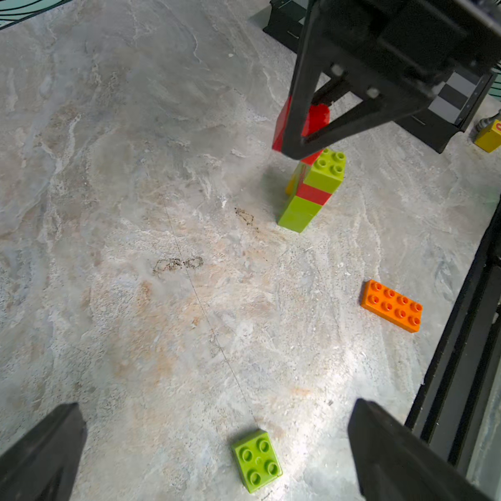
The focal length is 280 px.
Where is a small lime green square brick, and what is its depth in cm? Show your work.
Location: (260, 468)
Edges: (239, 467), (275, 454)
Size in the image = √((275 - 239)² + (467 - 454)²) = 38 px
Physical size ≈ 3.4 cm
Depth = focal length × physical size / size in the image = 280 × 3.4 / 38 = 25.1 cm
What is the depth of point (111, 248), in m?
0.310
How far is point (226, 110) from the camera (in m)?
0.412
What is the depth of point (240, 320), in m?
0.297
